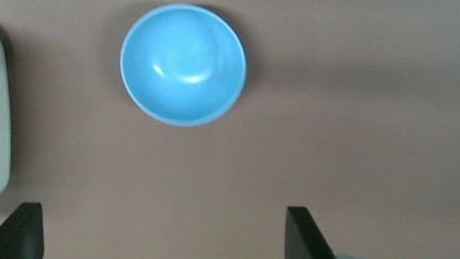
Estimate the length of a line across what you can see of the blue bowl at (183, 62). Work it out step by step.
Physical size ≈ 13.6 cm
Edge pixels: (120, 65), (245, 65)
Apparent size = 245 - 120 = 125 px
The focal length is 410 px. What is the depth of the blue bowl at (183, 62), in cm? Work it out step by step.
Depth = focal length · physical size / apparent size = 410 · 13.6 / 125 = 44.6 cm
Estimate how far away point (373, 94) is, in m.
0.494
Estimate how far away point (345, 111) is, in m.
0.503
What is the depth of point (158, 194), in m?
0.561
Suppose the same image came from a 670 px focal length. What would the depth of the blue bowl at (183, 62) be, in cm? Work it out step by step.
Depth = focal length · physical size / apparent size = 670 · 13.6 / 125 = 72.9 cm
